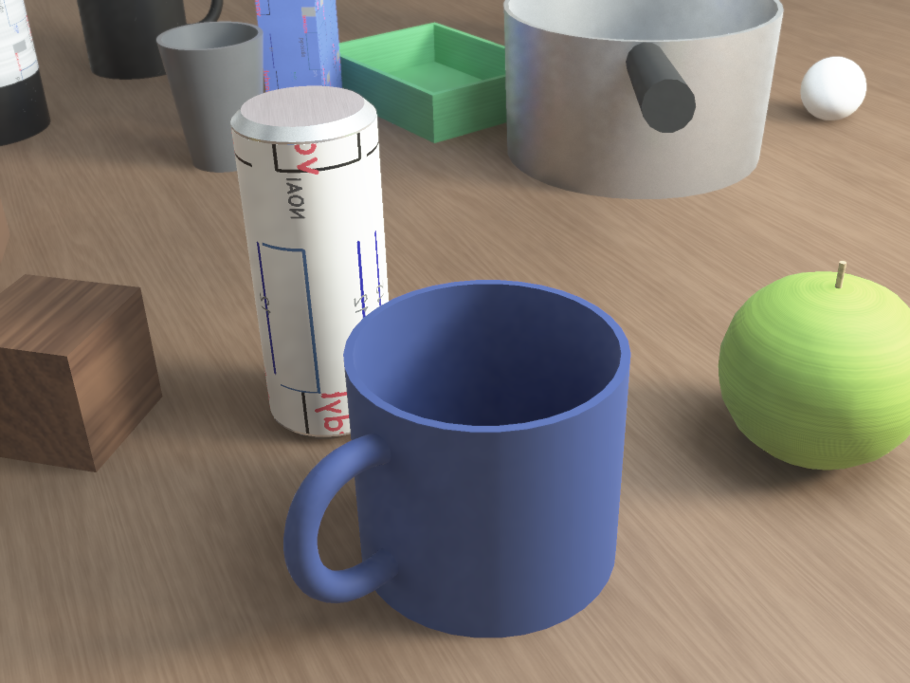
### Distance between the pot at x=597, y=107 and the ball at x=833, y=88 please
About 205 millimeters.

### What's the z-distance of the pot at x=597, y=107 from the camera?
Maybe 609 millimeters.

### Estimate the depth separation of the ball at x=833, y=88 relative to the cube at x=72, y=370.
Close to 317 millimeters.

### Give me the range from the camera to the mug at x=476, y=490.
That's 310 millimeters.

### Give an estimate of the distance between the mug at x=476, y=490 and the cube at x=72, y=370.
It's about 176 millimeters.

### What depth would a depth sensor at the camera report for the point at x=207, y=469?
Looks like 420 millimeters.

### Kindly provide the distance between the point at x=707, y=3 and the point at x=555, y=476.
Straight line: 502 millimeters.

